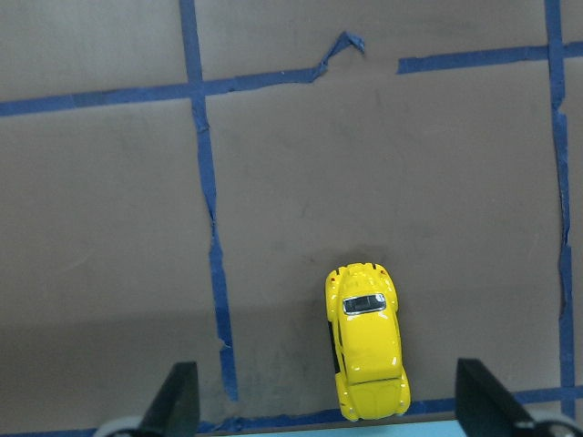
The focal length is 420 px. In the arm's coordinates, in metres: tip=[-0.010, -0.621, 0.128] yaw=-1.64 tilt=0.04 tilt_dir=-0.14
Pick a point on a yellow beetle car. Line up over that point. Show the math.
Yellow beetle car: pixel (361, 295)
Spot straight below the gripper: (311, 291)
Gap right in the picture ≈ 0.030 m
Gap up in the picture ≈ 0.004 m
Picture right, in the arm's axes = (cos(yaw), sin(yaw)) = (cos(-1.64), sin(-1.64)) = (-0.069, -0.998)
Picture up, in the arm's axes = (-sin(yaw), cos(yaw)) = (0.998, -0.069)
Move = gap right × picture right + gap up × picture up = 0.030 × (-0.069, -0.998) + 0.004 × (0.998, -0.069) = (0.002, -0.030) m
Target = tip + move = (-0.010, -0.621) + (0.002, -0.030) = (-0.008, -0.651) m
Length of the move = √(0.002² + (-0.030)²) = 0.030 m
Lined up before the move (within 0.02 m)? 0.030 ≥ 0.02, so no
